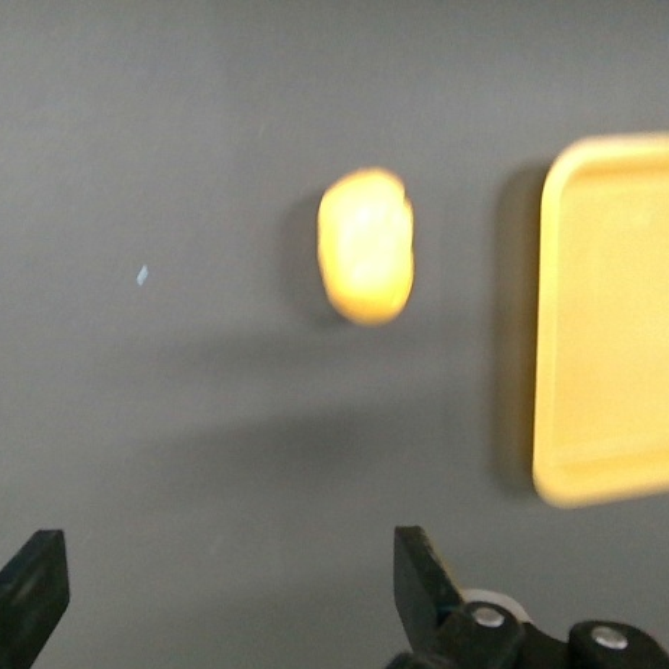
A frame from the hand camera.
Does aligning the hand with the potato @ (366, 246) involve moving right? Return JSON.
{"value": true}

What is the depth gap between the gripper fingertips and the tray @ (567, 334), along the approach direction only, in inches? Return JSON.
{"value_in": 10.5}

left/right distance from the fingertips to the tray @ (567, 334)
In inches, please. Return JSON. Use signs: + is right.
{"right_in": 9.4}

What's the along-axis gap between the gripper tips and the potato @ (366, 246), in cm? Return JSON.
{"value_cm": 19.0}

